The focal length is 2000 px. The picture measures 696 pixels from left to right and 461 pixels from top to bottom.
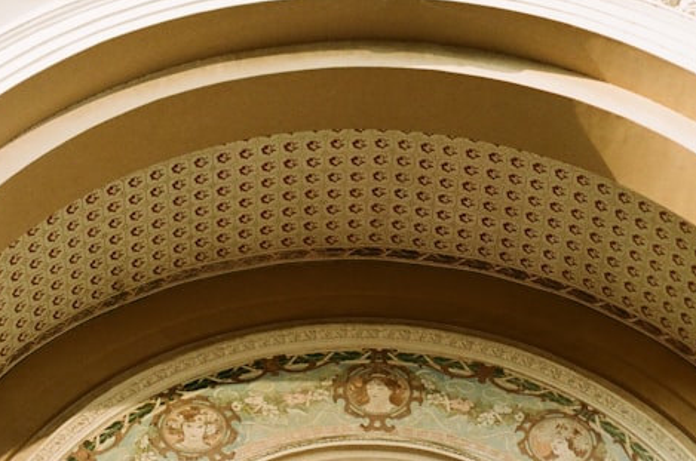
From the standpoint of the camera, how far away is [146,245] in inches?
524

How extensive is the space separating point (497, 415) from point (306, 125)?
2510 mm

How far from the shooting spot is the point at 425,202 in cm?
1338

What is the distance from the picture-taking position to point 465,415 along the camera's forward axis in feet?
45.0

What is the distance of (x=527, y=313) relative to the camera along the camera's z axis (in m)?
13.9

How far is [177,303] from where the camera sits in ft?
45.4

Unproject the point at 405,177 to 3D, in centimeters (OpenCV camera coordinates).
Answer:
(38, -35, 1317)

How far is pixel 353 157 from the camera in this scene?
42.8 ft

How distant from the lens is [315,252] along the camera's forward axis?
13.9 m

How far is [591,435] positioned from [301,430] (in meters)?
1.97

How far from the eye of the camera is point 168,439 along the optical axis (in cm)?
1352

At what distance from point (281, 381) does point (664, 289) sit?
2706 millimetres

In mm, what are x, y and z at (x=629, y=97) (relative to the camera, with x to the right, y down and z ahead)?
(1761, -833, 12416)

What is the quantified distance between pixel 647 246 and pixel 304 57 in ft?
8.42

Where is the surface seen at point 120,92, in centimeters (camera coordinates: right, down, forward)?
(-140, -85, 1237)

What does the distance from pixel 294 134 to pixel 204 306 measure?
1650 mm

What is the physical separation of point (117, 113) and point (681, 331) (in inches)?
162

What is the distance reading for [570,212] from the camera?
43.0 feet
